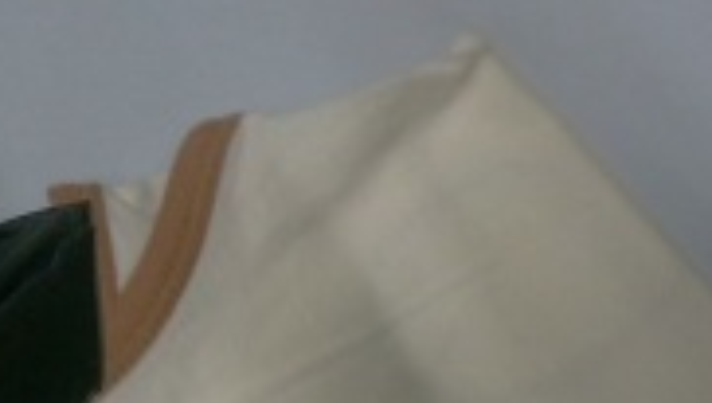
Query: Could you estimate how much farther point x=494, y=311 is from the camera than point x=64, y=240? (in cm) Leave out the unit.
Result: 10.0
